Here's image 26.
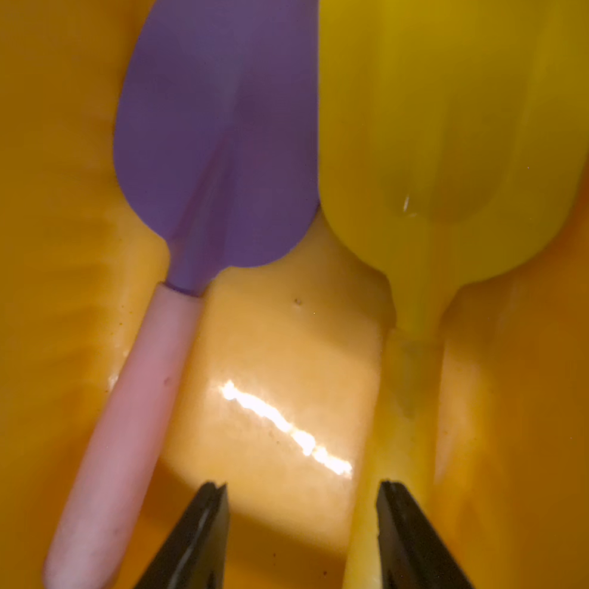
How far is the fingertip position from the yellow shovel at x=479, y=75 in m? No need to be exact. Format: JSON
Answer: {"estimate_m": 0.11}
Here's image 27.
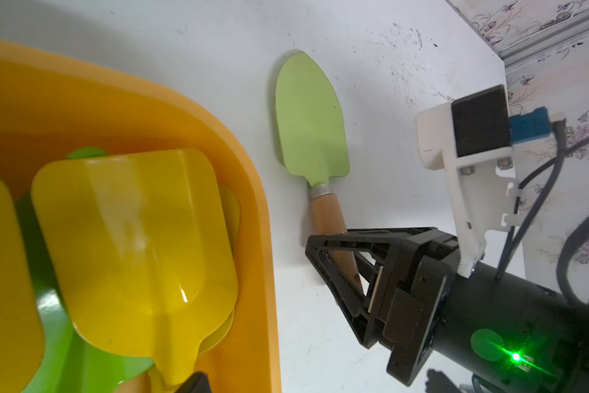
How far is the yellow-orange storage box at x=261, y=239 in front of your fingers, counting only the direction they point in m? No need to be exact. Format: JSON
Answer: {"estimate_m": 0.05}
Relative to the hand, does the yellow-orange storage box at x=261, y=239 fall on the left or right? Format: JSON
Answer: {"estimate": "left"}
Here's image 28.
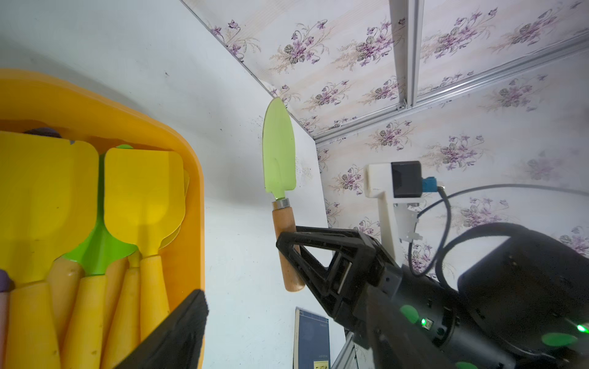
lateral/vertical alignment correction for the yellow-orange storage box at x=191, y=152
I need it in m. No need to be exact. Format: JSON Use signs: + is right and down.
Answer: {"right_m": -0.11, "down_m": -0.01}
